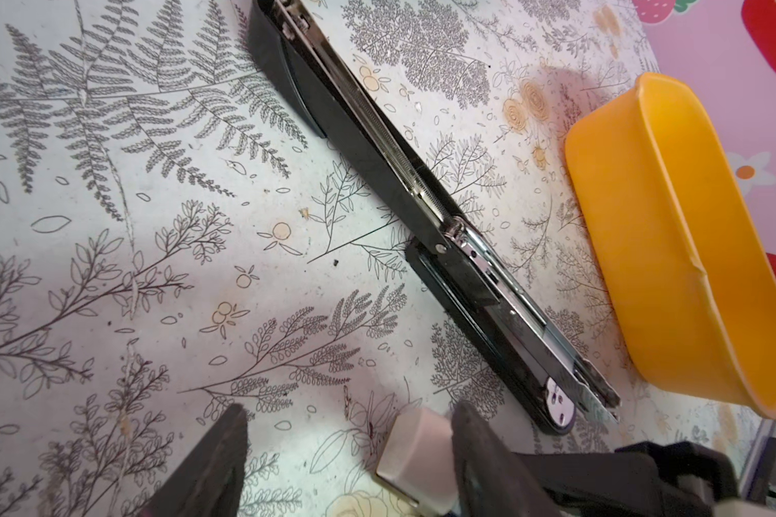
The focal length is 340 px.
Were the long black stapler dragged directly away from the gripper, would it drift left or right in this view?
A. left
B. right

B.

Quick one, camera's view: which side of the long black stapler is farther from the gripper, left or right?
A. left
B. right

B.

